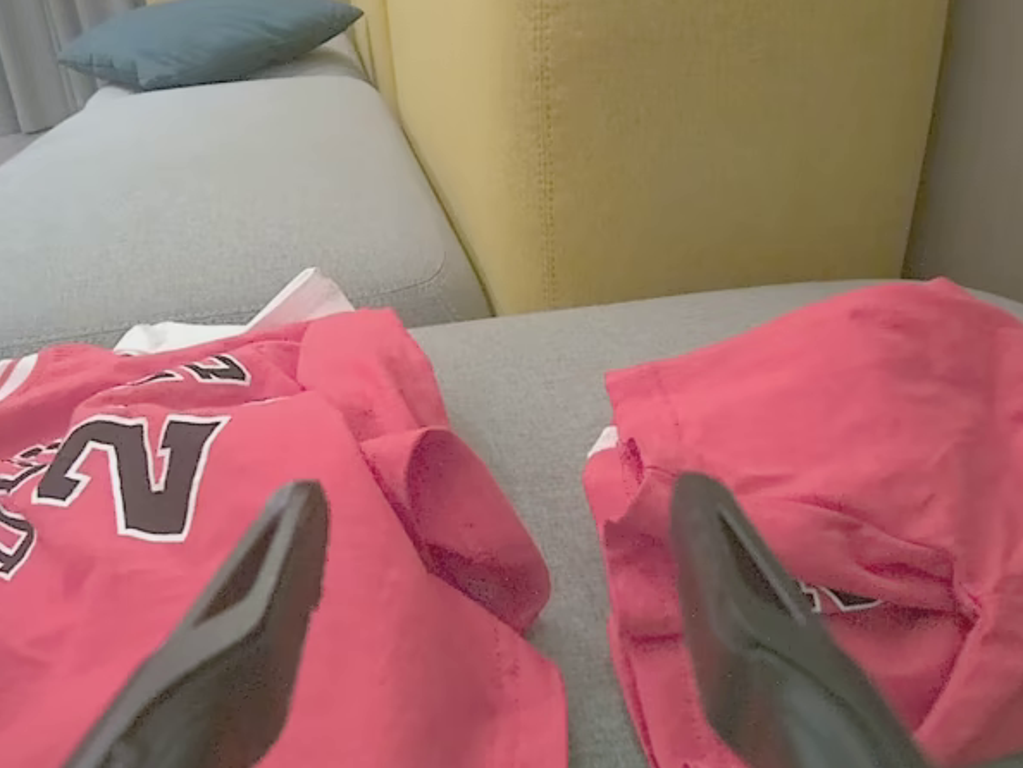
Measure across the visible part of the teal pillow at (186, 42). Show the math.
True size ≈ 54.9 cm
Edge pixels: (77, 69), (348, 4)
Size in the image = √((348 − 77)² + (69 − 4)²) = 279 px
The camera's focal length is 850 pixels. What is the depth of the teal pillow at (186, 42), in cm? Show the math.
Depth = focal length × true size ÷ size in the image = 850 × 54.9 ÷ 279 = 167.3 cm
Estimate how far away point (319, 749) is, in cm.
18.1
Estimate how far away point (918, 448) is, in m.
0.227
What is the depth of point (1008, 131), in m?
0.550
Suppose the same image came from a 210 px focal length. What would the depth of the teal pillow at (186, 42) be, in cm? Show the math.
Depth = focal length × true size ÷ size in the image = 210 × 54.9 ÷ 279 = 41.3 cm
